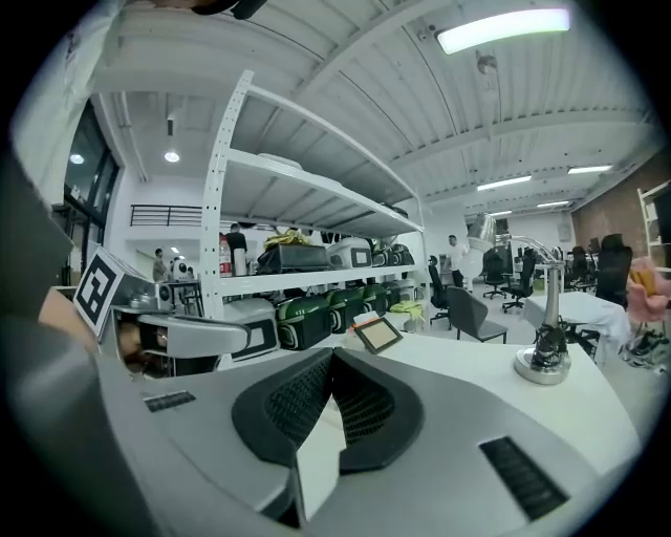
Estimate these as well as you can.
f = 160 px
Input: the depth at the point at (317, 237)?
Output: 1402 mm.
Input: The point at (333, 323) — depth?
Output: 895 mm.
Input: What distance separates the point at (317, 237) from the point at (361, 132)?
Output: 1724 mm.
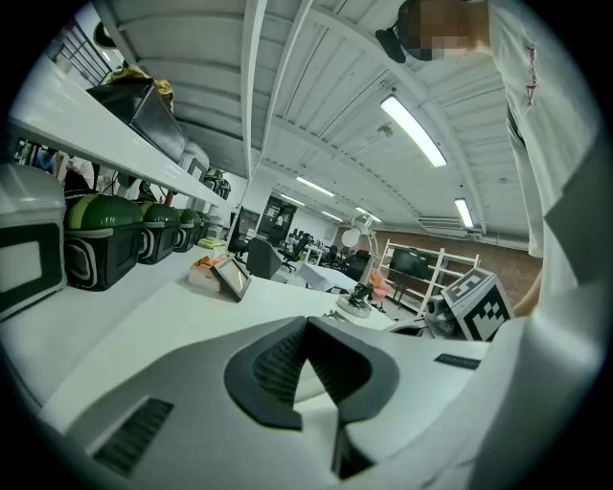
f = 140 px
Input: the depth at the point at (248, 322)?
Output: 276 mm.
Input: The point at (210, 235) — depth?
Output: 1235 mm.
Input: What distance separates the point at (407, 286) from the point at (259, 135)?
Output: 4943 mm.
